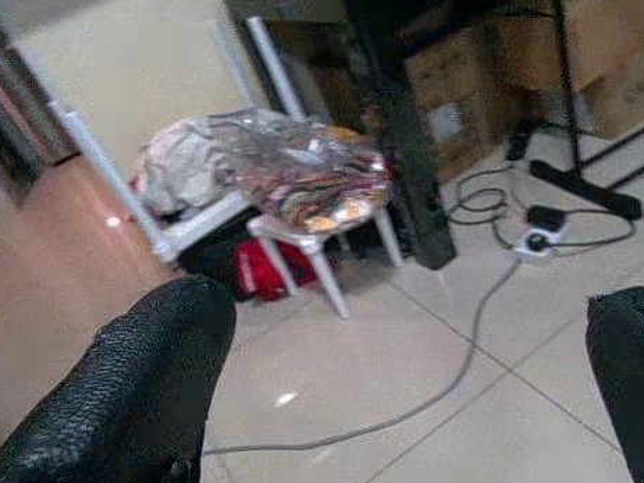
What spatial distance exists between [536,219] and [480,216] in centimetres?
19.0

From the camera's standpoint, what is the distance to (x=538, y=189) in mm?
1411

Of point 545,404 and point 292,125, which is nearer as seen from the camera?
point 545,404

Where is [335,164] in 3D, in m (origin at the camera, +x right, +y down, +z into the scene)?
(0.030, -0.152, 1.149)

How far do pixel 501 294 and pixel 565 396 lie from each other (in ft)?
0.939

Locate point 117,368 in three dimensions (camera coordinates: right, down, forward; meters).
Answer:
(-0.024, 0.015, 0.070)

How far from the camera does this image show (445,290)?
1262 millimetres

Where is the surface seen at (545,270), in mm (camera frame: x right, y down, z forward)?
(484, 63, 1191)

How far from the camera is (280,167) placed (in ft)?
3.735

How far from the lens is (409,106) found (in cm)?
116.3

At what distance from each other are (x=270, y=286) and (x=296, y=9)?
62.7 cm

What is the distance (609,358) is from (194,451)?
0.068 m

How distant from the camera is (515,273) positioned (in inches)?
47.97

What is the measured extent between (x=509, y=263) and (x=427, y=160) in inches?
11.65

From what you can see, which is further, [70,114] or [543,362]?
[70,114]

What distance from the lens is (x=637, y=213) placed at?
1196 millimetres

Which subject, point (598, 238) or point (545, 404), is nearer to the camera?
point (545, 404)

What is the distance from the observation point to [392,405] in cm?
107.3

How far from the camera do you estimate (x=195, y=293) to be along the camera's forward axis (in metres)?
0.090

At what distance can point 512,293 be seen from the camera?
1.176 m
